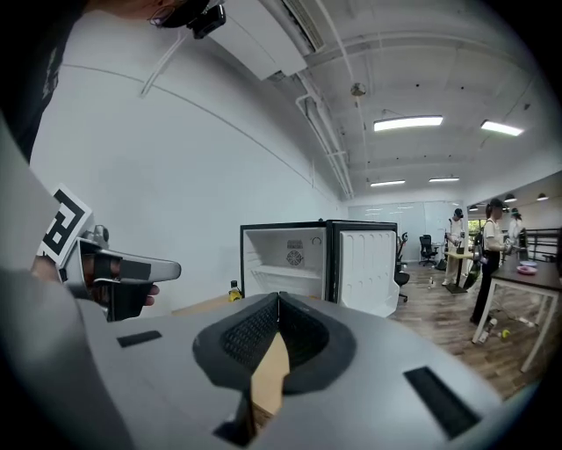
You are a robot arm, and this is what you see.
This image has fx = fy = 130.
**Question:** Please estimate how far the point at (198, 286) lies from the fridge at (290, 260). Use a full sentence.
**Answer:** Measured in 3D, the distance from the point at (198, 286) to the fridge at (290, 260) is 0.59 m.

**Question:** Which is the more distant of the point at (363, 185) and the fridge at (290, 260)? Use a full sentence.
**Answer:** Of the point at (363, 185) and the fridge at (290, 260), the camera is farther from the point at (363, 185).

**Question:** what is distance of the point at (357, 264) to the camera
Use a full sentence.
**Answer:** The picture puts the point at (357, 264) at a depth of 0.43 m.

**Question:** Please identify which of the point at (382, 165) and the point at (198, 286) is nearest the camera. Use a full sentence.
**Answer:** Between the point at (382, 165) and the point at (198, 286), the one closer to the camera is the point at (198, 286).

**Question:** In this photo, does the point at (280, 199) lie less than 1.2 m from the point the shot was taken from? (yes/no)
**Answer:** no

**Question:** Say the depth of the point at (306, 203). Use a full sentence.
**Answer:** Relative to the camera, the point at (306, 203) sits at a depth of 2.13 m.

